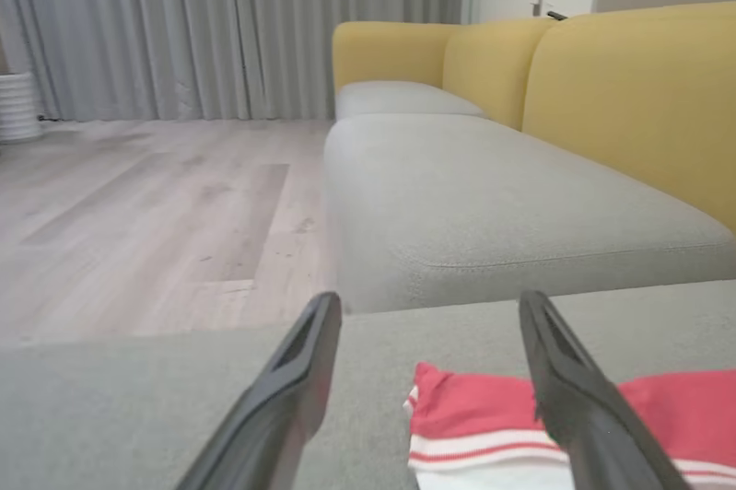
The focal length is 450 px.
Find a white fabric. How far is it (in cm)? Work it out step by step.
Position in the image: (183, 11)
Edge pixels: (21, 19), (456, 19)
Apparent size = 456 - 21 = 435 px
Actual size: about 285.9 cm
Depth = focal length * actual size / apparent size = 450 * 285.9 / 435 = 295.8 cm
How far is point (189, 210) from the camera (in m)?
1.569
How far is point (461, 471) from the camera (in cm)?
20.6
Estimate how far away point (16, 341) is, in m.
0.884
